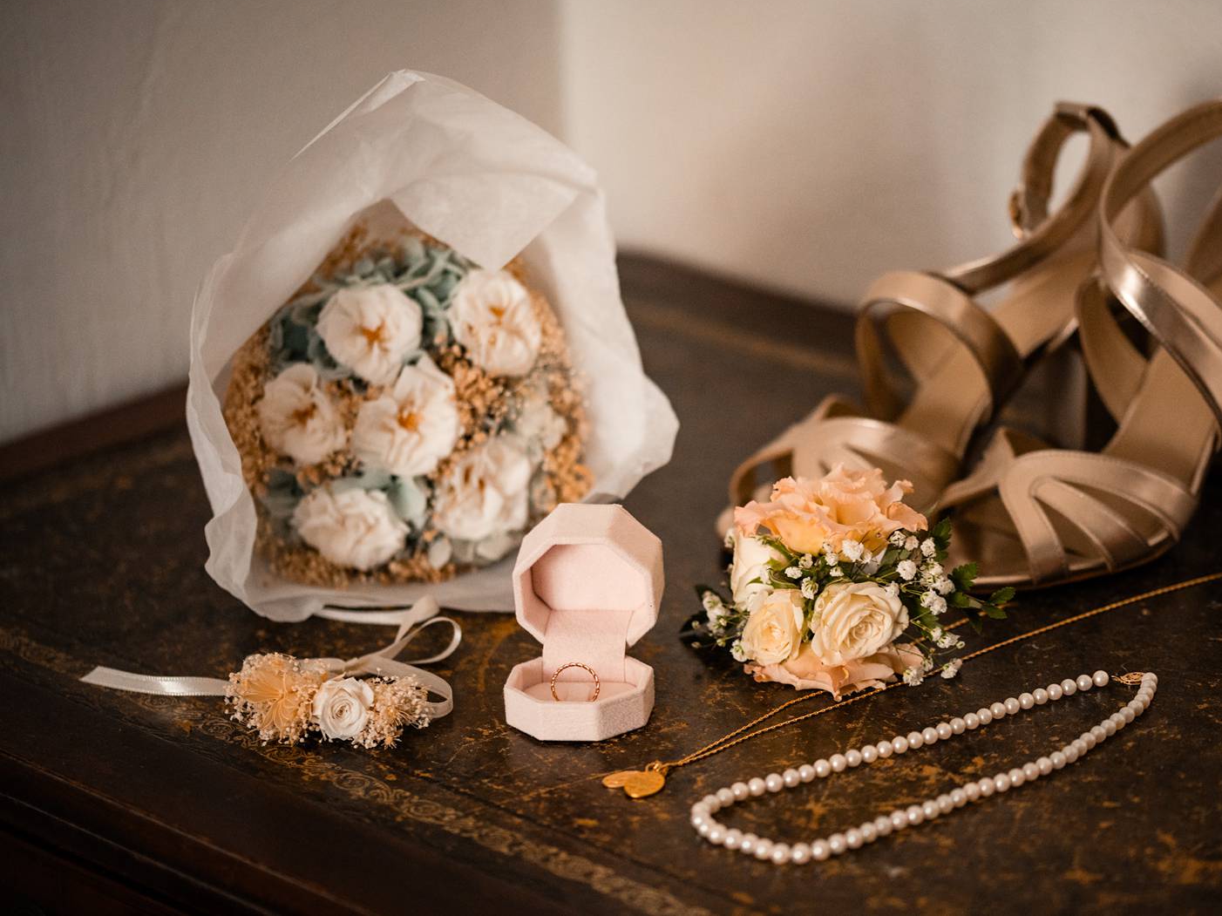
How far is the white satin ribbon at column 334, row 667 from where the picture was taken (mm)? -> 785 millimeters
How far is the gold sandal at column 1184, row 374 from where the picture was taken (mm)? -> 918 millimeters
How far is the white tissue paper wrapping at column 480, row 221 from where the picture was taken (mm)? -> 842 millimeters
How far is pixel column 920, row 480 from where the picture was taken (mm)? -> 894 millimeters
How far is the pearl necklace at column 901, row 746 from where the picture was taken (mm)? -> 741 millimeters
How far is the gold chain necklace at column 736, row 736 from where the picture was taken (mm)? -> 753 millimeters
